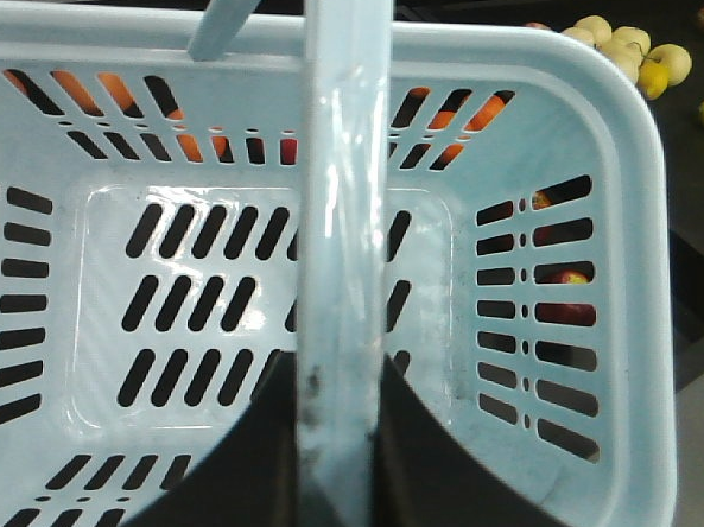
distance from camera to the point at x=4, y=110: 23 centimetres
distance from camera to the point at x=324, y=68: 9 centimetres
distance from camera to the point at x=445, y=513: 7 centimetres
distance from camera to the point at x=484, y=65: 23 centimetres
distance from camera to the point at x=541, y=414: 27 centimetres
